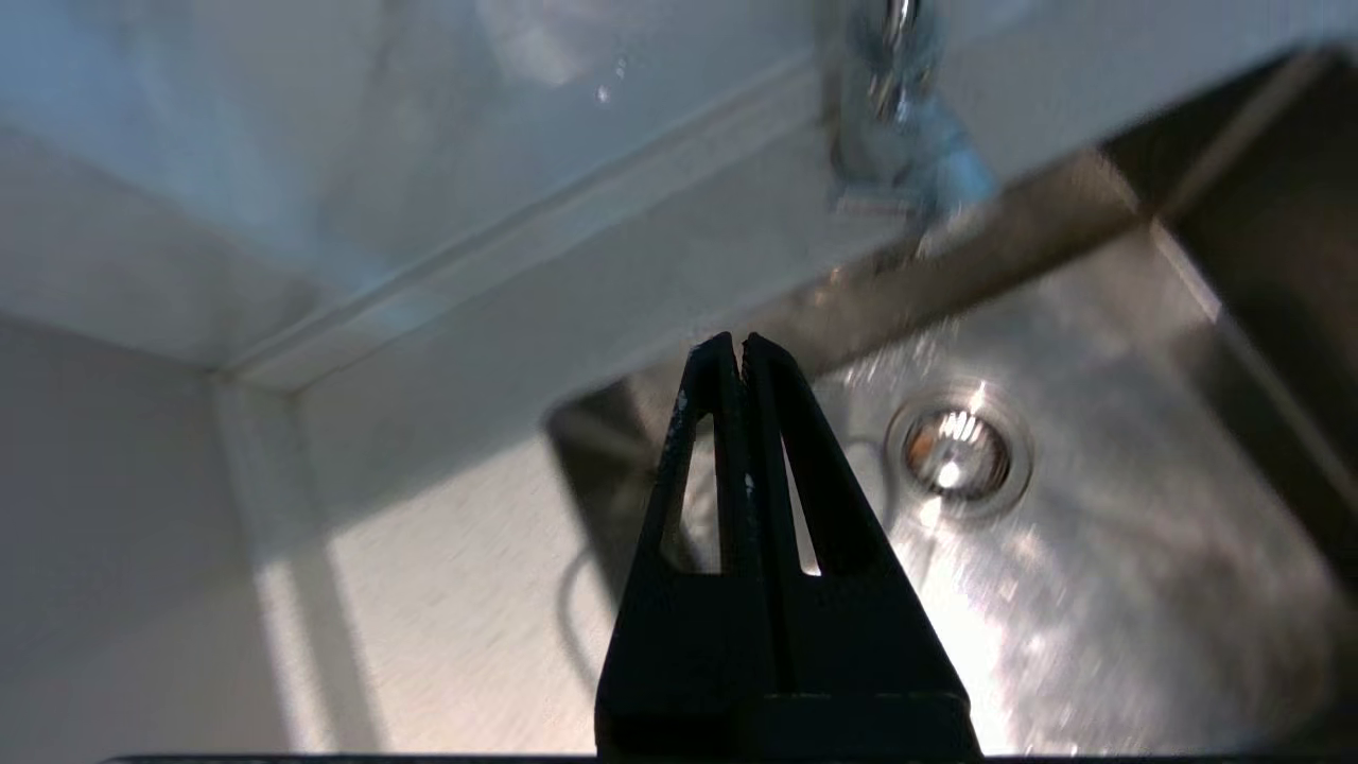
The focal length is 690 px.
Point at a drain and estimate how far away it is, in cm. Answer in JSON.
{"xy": [957, 454], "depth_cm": 57.9}
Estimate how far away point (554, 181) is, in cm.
39.6
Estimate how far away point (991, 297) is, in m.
0.59
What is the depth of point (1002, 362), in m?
0.59
